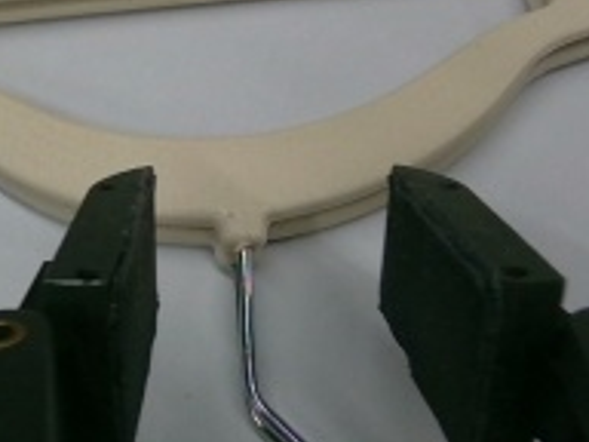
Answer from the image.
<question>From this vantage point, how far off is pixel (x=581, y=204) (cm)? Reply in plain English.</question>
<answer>The camera sees pixel (x=581, y=204) at a depth of 13.5 centimetres.</answer>
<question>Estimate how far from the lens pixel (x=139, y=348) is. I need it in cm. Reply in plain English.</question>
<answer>Pixel (x=139, y=348) lies at roughly 8.2 centimetres from the camera.</answer>
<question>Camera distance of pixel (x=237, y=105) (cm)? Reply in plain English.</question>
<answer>The distance from the camera to pixel (x=237, y=105) is 14.6 centimetres.</answer>
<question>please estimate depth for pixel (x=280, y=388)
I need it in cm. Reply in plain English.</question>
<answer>The distance from the camera to pixel (x=280, y=388) is 11.8 centimetres.</answer>
